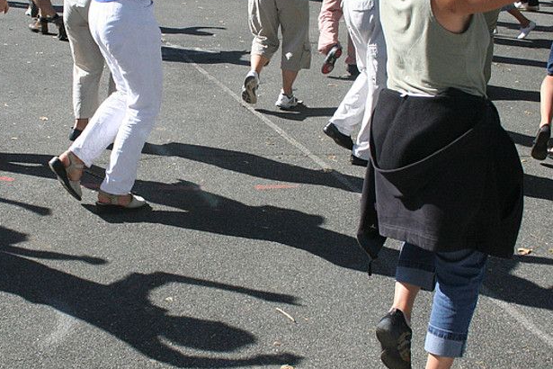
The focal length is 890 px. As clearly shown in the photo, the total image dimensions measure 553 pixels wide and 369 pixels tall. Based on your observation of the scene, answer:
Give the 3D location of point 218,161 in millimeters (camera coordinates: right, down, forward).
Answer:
(-413, -165, 6367)

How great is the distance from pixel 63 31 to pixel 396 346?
8090 mm

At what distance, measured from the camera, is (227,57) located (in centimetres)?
981

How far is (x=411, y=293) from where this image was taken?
138 inches

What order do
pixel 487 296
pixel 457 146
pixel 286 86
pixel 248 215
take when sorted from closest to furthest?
pixel 457 146, pixel 487 296, pixel 248 215, pixel 286 86

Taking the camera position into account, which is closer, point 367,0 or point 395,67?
point 395,67

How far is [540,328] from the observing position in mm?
4186

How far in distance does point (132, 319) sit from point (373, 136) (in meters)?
1.45

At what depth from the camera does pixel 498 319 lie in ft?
13.9

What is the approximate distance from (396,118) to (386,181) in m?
0.24

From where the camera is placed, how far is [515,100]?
8.54 metres

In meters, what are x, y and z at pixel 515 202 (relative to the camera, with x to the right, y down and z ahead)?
(0.85, 0.06, 3.26)

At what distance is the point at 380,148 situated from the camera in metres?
3.34

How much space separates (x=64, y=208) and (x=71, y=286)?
1.11 metres

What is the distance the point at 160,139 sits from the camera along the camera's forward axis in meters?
6.78

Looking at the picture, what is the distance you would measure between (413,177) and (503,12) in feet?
37.5

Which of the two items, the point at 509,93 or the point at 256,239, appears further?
the point at 509,93

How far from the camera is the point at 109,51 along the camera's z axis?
4.99 meters

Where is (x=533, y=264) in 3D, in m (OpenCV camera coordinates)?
(1.38, 0.43, 4.92)

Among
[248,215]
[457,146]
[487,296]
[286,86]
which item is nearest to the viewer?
[457,146]

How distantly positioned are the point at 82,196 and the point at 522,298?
2.69 m

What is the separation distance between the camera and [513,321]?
4.23 metres

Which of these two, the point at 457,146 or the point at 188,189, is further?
the point at 188,189
